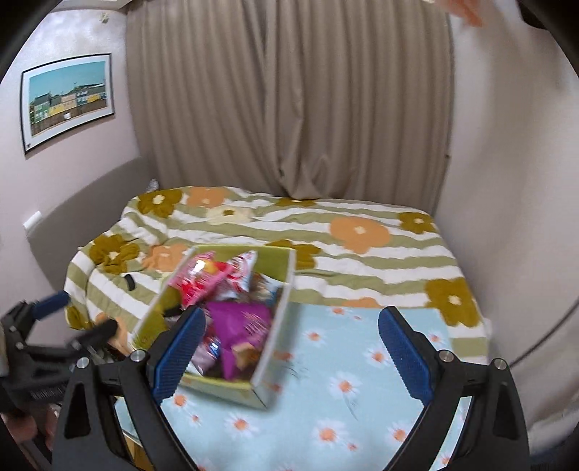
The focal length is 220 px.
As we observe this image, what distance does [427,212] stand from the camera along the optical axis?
1202 mm

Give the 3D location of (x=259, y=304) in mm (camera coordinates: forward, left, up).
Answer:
(341, 49, -92)

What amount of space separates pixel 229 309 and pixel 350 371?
0.233 metres

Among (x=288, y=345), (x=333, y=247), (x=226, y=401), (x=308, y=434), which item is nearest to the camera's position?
(x=308, y=434)

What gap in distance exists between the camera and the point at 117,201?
96.8 cm

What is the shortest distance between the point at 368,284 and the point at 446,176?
2.981 feet

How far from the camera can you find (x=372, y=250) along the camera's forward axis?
0.839 meters

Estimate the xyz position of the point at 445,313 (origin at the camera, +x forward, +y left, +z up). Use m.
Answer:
(0.561, -0.499, -0.216)

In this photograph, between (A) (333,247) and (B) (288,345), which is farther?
(A) (333,247)

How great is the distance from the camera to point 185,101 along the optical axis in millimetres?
964

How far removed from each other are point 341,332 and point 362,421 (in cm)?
18.0

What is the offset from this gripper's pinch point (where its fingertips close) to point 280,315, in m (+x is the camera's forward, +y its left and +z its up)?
(0.180, 0.015, -0.063)

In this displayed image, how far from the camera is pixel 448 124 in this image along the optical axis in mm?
857

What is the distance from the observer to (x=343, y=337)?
15.31 inches

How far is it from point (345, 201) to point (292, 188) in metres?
0.298

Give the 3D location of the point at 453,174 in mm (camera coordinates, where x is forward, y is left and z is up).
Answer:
(942, -908, 402)

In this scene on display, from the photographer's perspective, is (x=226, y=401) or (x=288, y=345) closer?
(x=226, y=401)

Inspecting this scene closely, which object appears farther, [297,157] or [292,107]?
[297,157]

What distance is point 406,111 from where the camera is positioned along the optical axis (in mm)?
933

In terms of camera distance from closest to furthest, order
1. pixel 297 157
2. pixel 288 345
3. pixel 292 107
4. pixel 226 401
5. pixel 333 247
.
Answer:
1. pixel 226 401
2. pixel 288 345
3. pixel 333 247
4. pixel 292 107
5. pixel 297 157

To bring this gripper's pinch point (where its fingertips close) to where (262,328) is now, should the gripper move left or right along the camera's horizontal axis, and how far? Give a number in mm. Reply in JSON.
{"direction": "left", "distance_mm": 40}

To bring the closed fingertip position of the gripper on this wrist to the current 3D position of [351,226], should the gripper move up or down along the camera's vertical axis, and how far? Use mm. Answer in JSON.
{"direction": "up", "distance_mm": 121}

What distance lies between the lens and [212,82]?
918mm

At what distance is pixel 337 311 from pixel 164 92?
1.436 m

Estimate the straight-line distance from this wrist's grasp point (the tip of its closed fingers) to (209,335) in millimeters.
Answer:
201

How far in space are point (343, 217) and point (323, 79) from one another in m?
0.732

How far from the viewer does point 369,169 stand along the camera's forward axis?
46.56 inches
